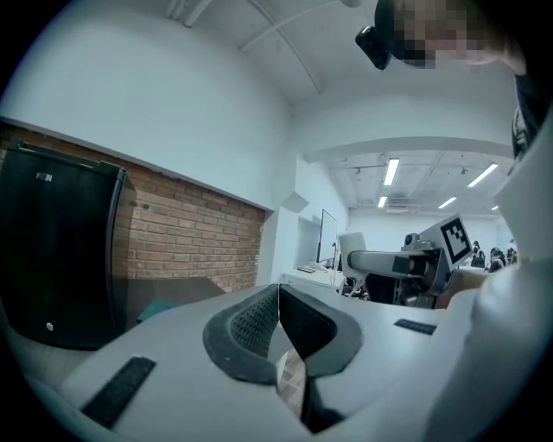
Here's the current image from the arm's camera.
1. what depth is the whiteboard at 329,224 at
2434 mm
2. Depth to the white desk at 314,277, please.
1291 mm
